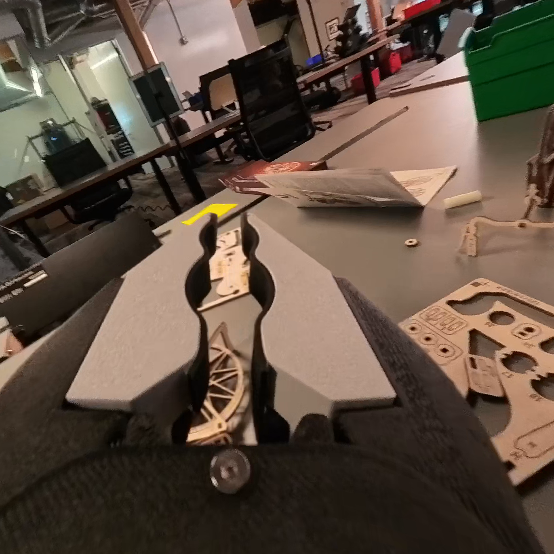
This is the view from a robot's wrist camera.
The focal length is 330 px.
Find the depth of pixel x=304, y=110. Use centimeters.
223.6
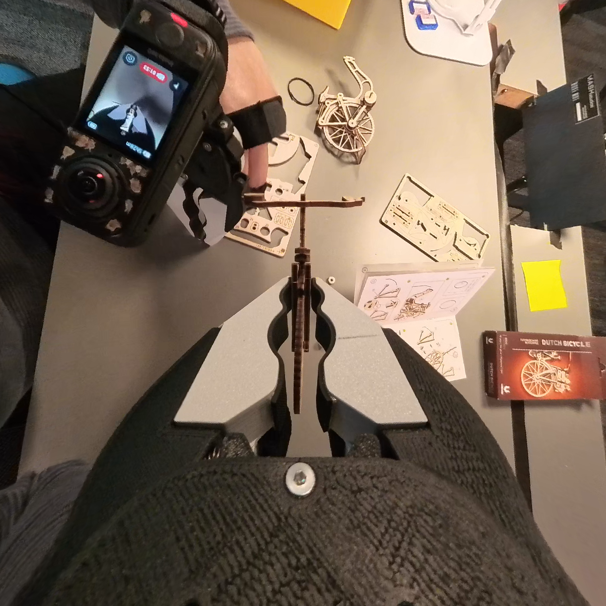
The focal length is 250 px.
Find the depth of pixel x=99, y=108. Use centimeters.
11.4
